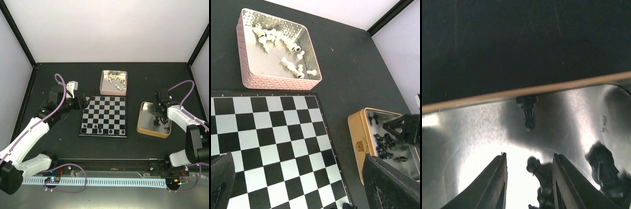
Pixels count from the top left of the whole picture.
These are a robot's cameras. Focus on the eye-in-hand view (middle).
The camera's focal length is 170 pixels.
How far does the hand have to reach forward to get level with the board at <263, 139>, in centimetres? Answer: 17.2 cm.
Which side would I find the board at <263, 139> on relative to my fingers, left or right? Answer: Confirmed: left.
